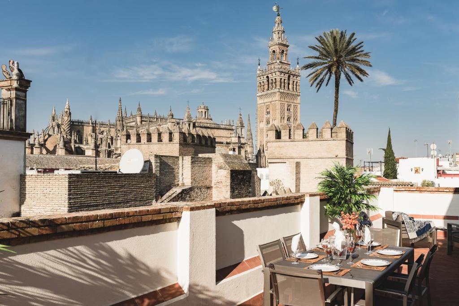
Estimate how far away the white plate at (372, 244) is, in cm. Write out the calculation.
Edge pixels: (358, 244), (380, 244)
Physical span ≈ 33.2 cm
Span in pixels = 380 - 358 = 22 px
Focal length ≈ 380 px
Distance = focal length × physical span / span in pixels = 380 × 33.2 / 22 = 573.5 cm
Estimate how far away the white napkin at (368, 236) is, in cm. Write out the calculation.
Edge pixels: (367, 226), (366, 245)
Physical span ≈ 27.3 cm
Span in pixels = √((367 - 366)² + (245 - 226)²) = 19 px
Distance = focal length × physical span / span in pixels = 380 × 27.3 / 19 = 546.0 cm
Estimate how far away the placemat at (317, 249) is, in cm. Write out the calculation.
Edge pixels: (309, 249), (323, 251)
Physical span ≈ 20.1 cm
Span in pixels = √((323 - 309)² + (251 - 249)²) = 14 px
Distance = focal length × physical span / span in pixels = 380 × 20.1 / 14 = 545.6 cm
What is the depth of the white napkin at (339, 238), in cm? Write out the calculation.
Edge pixels: (338, 223), (339, 251)
Physical span ≈ 33.7 cm
Span in pixels = √((339 - 338)² + (251 - 223)²) = 28 px
Distance = focal length × physical span / span in pixels = 380 × 33.7 / 28 = 457.4 cm
